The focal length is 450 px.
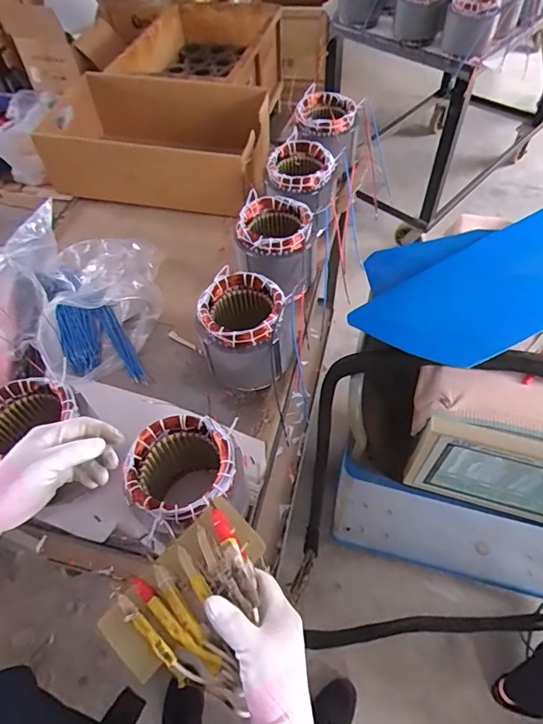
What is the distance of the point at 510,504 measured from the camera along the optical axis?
798mm

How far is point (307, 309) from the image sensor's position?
0.943 m

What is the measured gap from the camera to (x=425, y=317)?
34.24 inches

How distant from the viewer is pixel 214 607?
16.08 inches

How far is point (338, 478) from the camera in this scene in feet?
4.601

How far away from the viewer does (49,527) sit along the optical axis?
70.2cm

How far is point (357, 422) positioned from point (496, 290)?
37.1 centimetres

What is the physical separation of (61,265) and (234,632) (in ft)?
2.907

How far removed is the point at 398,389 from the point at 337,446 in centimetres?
37.8

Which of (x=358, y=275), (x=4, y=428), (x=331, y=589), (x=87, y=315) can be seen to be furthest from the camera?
(x=358, y=275)

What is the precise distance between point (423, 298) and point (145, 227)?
26.52 inches

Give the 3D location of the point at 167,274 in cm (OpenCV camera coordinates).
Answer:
(-24.1, -20.3, 104.5)

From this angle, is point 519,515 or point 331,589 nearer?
point 519,515

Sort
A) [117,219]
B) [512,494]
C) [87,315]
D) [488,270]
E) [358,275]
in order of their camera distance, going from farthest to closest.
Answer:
1. [358,275]
2. [117,219]
3. [87,315]
4. [488,270]
5. [512,494]

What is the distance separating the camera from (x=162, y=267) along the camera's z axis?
1.037 m

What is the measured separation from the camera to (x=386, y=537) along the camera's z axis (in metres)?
1.356

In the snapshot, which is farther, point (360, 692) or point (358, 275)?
point (358, 275)

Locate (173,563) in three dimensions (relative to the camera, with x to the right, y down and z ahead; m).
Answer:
(-0.102, 0.209, 0.469)

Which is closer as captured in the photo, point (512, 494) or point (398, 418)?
point (512, 494)

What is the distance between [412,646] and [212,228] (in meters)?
1.274

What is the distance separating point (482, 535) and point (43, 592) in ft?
4.507

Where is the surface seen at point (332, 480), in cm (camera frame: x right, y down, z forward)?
(19.1, 37.2, 142.0)

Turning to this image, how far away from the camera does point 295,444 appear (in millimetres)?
1457
